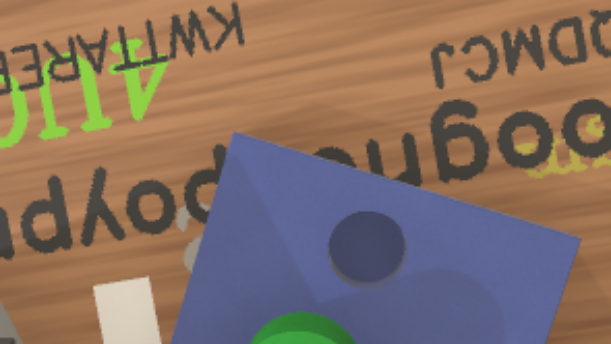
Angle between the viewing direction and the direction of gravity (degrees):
4°
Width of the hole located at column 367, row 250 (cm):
2.1 centimetres
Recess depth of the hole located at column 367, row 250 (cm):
1.1 centimetres
